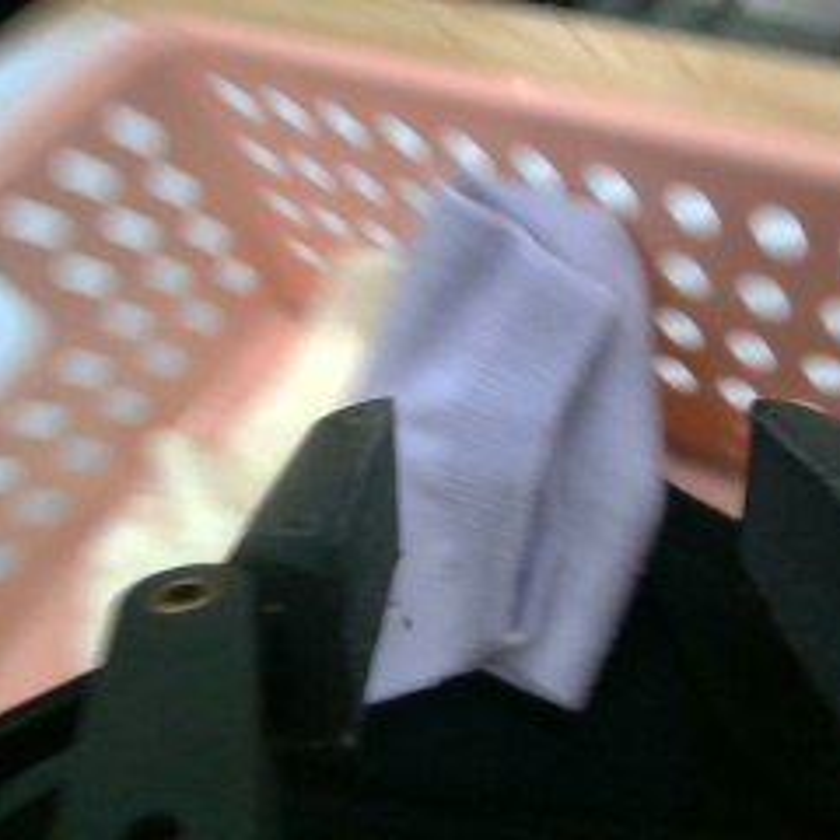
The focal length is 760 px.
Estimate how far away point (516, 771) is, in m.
0.15
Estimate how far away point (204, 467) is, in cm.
19.7
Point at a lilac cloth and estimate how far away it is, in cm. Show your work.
Location: (512, 351)
Edges: (507, 186), (518, 683)
Span in the image = √((518 - 507)² + (683 - 186)²) = 497 px
Physical span ≈ 9.3 cm
Distance from the camera = focal length × physical span / span in the image = 760 × 9.3 / 497 = 14.2 cm
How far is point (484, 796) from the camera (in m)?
0.14
